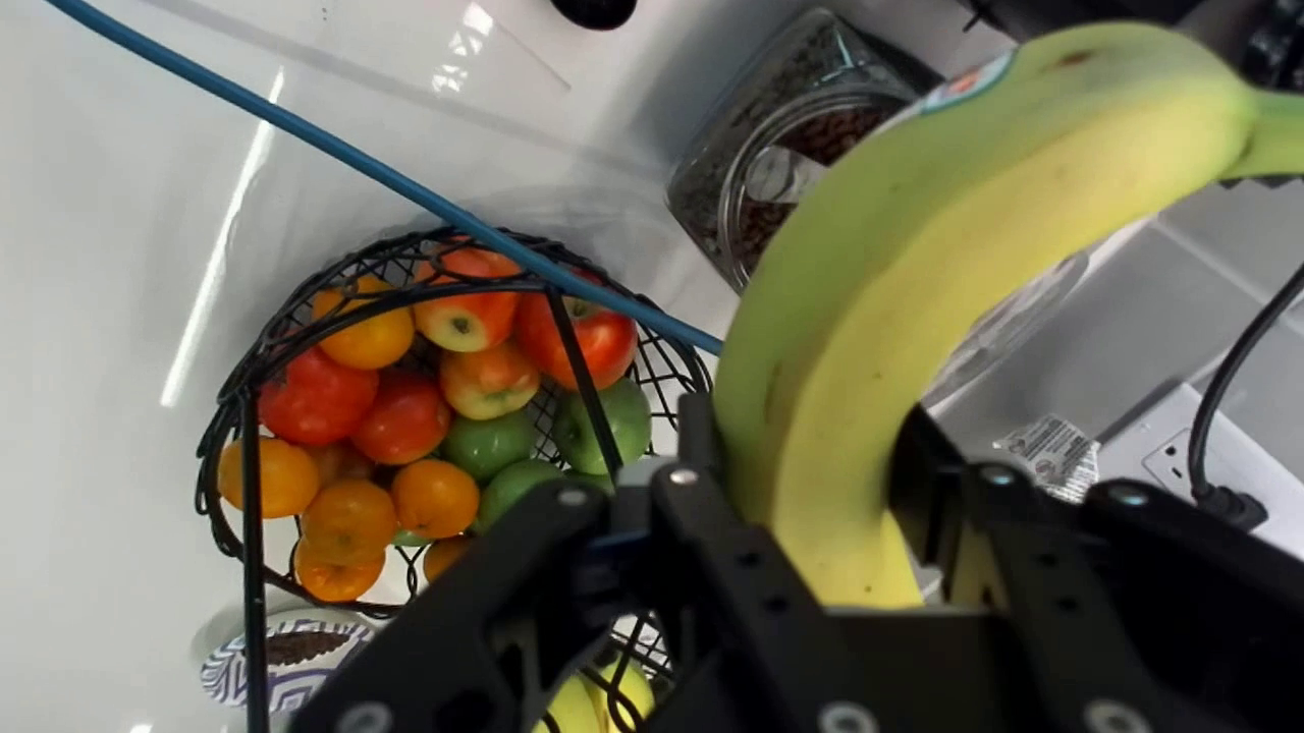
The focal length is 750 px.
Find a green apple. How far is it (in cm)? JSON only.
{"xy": [486, 444], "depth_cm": 50.0}
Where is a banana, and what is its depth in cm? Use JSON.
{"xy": [1066, 138], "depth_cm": 11.4}
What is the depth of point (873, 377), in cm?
13.1
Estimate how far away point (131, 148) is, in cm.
36.5
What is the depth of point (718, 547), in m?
0.099
